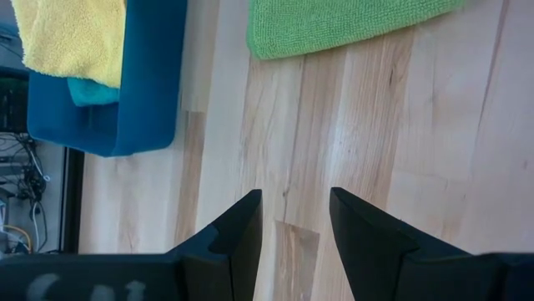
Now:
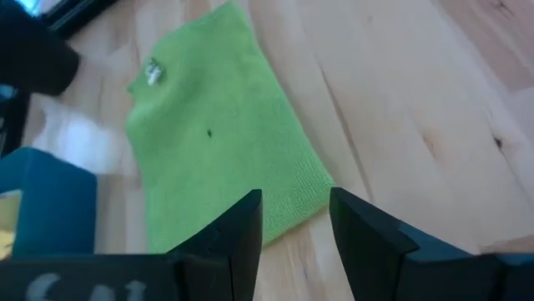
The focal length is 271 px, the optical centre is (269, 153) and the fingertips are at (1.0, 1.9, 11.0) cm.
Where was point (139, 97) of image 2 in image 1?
out of view
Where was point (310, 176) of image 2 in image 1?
out of view
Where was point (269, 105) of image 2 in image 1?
out of view
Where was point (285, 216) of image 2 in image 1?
[403, 11]
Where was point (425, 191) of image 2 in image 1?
out of view
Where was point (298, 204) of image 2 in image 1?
[420, 4]
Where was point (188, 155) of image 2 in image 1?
out of view
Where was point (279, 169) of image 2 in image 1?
out of view
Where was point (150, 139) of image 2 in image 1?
out of view
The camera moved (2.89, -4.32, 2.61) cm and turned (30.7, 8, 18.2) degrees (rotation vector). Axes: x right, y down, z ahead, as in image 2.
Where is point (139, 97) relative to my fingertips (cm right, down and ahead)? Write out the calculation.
In image 1: out of view, so can't triangulate
Depth by eye ≈ 28.3 cm
Right of the camera = (x - centre x) · depth / focal length = (139 - 269) · 28.3 / 271 = -13.6 cm
Down from the camera = (y - centre y) · depth / focal length = (97 - 153) · 28.3 / 271 = -5.8 cm
From the fingertips = (right, down, depth) - fingertips = (-13.6, -5.8, 28.3) - (1.0, 1.9, 11.0) = (-14.6, -7.7, 17.3) cm
If I closed now, would that point be between the fingertips? no
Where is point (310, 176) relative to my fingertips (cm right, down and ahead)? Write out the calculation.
In image 1: out of view, so can't triangulate
Depth by eye ≈ 18.1 cm
Right of the camera = (x - centre x) · depth / focal length = (310 - 269) · 18.1 / 271 = 2.7 cm
Down from the camera = (y - centre y) · depth / focal length = (176 - 153) · 18.1 / 271 = 1.5 cm
From the fingertips = (right, down, depth) - fingertips = (2.7, 1.5, 18.1) - (1.0, 1.9, 11.0) = (1.7, -0.4, 7.1) cm
If I closed now, would that point be between the fingertips? no
